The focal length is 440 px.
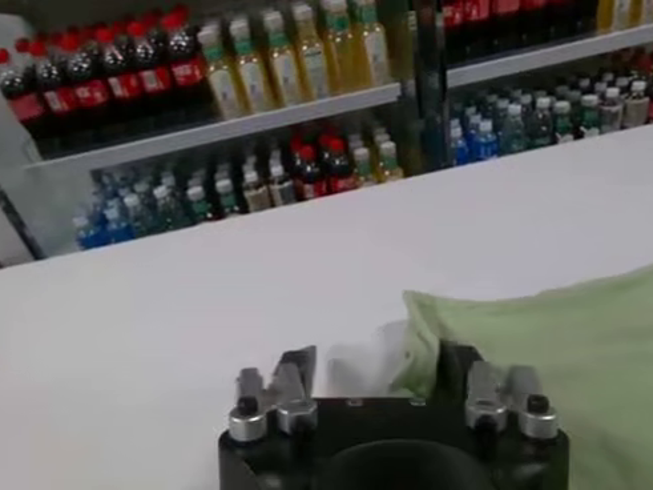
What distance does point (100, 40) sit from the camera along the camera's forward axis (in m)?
0.974

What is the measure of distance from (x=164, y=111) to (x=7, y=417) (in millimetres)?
903

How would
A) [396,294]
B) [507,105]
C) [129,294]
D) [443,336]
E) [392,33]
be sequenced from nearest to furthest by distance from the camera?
[443,336] → [396,294] → [129,294] → [392,33] → [507,105]

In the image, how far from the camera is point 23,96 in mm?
986

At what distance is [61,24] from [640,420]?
57.78 inches

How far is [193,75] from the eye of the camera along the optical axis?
1.005 metres

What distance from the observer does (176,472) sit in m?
0.209

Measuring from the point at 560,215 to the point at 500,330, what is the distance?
0.132m

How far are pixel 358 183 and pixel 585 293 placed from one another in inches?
36.78

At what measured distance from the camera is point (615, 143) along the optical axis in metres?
0.397

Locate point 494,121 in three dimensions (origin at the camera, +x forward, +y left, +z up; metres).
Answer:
(1.170, -0.457, 0.334)

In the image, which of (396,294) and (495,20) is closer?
(396,294)

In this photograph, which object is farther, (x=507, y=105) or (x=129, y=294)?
(x=507, y=105)

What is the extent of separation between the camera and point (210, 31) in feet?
3.236

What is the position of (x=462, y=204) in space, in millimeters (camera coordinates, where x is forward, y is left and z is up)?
(360, -113, 34)

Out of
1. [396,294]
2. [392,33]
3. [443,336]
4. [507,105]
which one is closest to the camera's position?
[443,336]

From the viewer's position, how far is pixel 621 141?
397 millimetres

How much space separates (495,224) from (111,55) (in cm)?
96.1

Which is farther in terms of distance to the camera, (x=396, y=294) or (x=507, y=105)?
(x=507, y=105)

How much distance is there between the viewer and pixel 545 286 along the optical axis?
26.1 cm

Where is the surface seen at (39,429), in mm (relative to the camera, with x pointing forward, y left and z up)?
(247, 158, -101)

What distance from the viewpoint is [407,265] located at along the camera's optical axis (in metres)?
0.306

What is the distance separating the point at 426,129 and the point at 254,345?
2.830 ft
